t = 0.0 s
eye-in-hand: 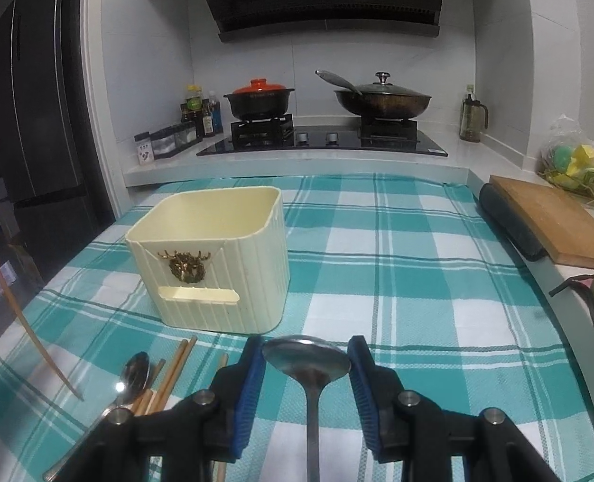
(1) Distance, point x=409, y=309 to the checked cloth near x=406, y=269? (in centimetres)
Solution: Roughly 8.3 cm.
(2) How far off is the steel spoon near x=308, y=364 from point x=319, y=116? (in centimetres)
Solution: Just about 121.8 cm.
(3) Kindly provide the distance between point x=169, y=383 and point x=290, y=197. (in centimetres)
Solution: I'd say 46.3 cm.
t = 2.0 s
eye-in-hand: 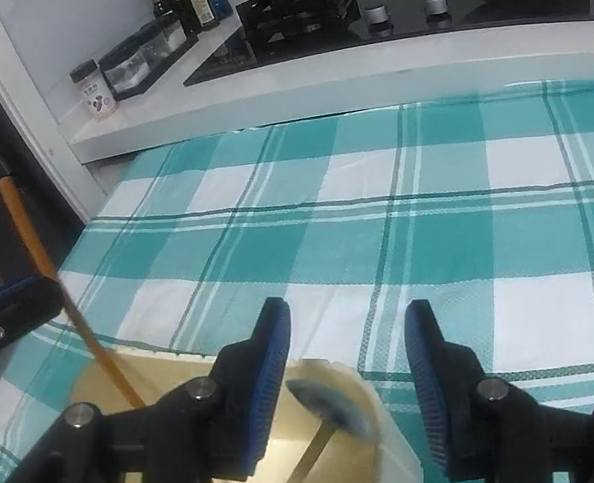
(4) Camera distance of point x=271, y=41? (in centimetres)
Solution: Approximately 63.4 cm.
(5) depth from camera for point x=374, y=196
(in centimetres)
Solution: It's 38.5 cm away.
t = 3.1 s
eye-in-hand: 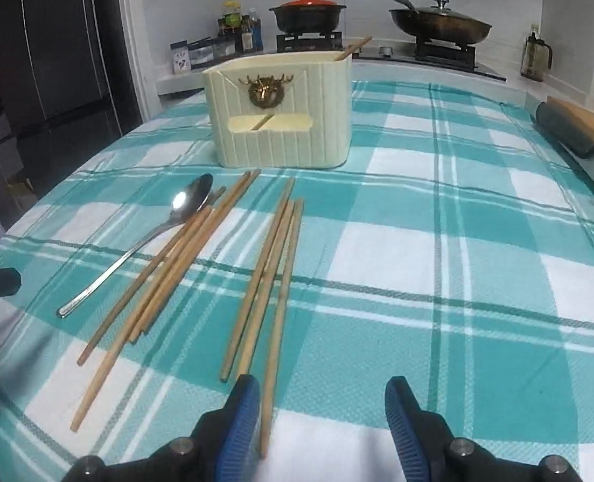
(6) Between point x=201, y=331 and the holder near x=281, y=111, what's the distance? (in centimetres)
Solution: Looks like 24.1 cm.
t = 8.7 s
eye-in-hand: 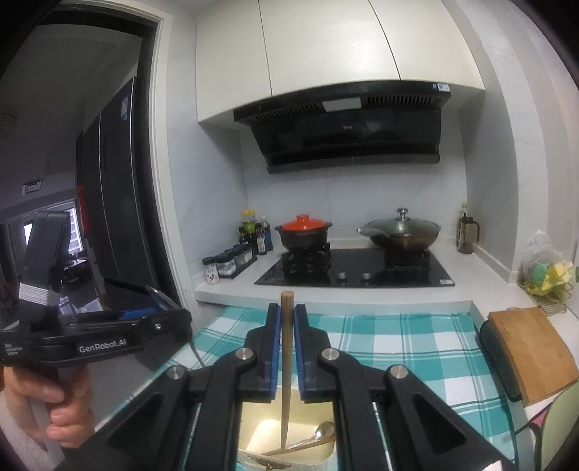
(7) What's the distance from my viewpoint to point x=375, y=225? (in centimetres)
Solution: Roughly 82.9 cm from the viewpoint.
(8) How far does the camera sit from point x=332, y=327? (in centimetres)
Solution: 61.1 cm, roughly.
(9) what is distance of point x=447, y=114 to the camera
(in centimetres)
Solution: I'd say 75.4 cm.
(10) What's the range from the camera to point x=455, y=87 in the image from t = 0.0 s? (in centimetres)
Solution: I'd say 96.5 cm.
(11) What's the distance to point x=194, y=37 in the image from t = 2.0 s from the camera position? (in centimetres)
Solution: Close to 86.2 cm.
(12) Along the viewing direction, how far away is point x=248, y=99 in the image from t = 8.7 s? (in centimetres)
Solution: Roughly 73.6 cm.
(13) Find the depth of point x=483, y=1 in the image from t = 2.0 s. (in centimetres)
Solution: Its depth is about 49.7 cm.
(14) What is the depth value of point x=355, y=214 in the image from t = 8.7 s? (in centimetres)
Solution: It's roughly 110.7 cm from the lens.
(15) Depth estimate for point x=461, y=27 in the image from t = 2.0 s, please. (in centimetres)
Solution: That's 45.6 cm.
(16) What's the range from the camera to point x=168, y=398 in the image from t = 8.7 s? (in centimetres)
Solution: It's roughly 5.1 cm from the lens.
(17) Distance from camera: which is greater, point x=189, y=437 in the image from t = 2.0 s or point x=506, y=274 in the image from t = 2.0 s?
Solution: Point x=506, y=274 in the image from t = 2.0 s, I'd say.
